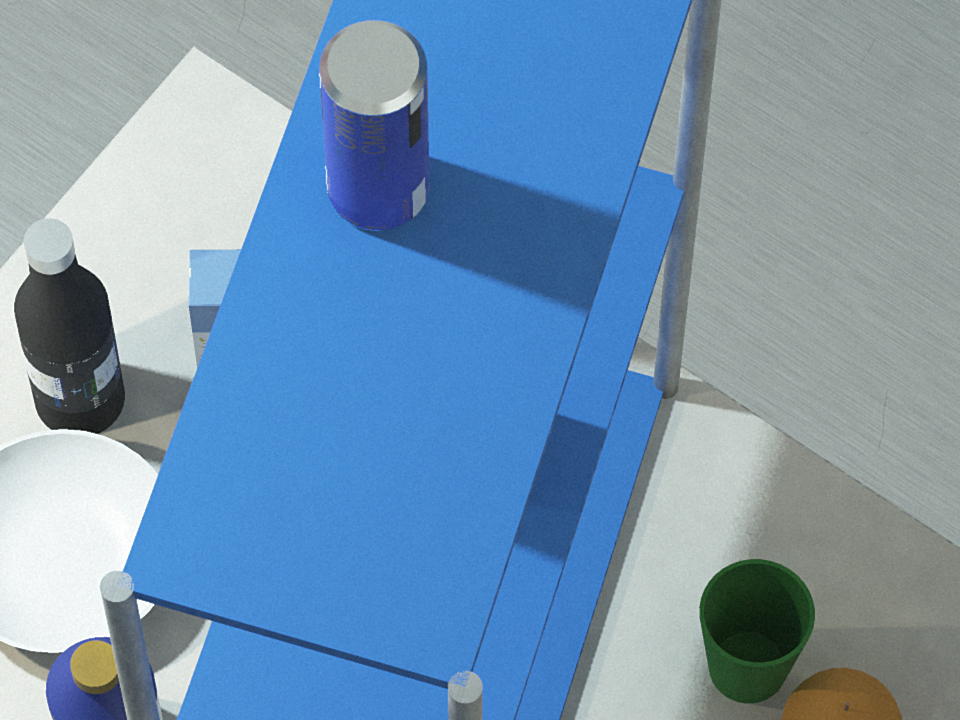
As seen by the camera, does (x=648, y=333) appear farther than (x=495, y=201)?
Yes

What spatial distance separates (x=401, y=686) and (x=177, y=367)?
0.476 meters

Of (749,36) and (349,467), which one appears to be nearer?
(349,467)

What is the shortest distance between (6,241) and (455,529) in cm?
162.7

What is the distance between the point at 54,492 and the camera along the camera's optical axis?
2742 millimetres

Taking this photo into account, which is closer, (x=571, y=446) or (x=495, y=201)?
(x=495, y=201)

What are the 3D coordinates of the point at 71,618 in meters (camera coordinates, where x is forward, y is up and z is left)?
(2.708, -0.166, 0.263)

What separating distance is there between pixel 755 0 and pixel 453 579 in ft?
5.757

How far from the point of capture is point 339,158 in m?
2.111

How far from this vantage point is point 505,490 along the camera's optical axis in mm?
2113

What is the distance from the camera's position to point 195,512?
6.913 feet

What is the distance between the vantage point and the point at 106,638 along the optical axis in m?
2.601

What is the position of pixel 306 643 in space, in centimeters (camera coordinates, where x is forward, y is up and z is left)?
(208.1, -14.0, 8.6)

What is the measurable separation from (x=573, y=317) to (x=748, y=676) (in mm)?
532

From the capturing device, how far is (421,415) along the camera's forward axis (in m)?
2.130

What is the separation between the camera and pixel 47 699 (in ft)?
8.486

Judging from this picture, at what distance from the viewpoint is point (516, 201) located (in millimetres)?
2181
